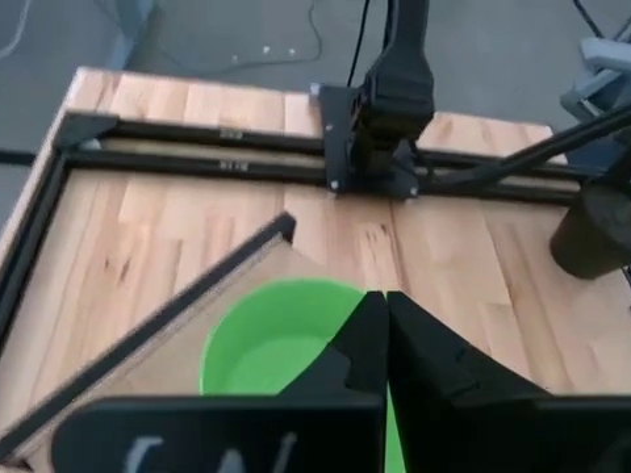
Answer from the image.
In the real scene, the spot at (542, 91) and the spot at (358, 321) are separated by 2768 millimetres, point to point.
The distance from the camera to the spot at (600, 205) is 500 millimetres.
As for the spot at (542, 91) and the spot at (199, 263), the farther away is the spot at (542, 91).
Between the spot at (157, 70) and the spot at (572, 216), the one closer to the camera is the spot at (572, 216).
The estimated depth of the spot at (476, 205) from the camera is 592 millimetres.
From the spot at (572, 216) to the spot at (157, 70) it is 1894 millimetres.
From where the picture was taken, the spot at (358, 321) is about 87 millimetres away.
